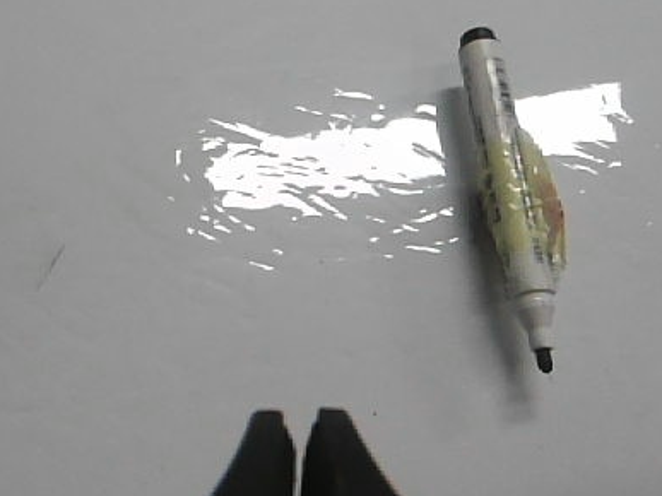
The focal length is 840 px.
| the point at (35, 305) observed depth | 28.8 centimeters |
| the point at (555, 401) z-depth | 29.2 centimeters |
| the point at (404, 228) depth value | 31.2 centimeters |
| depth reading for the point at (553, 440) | 28.6 centimeters |
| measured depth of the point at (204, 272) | 29.9 centimeters |
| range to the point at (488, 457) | 28.2 centimeters |
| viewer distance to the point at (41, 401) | 27.6 centimeters |
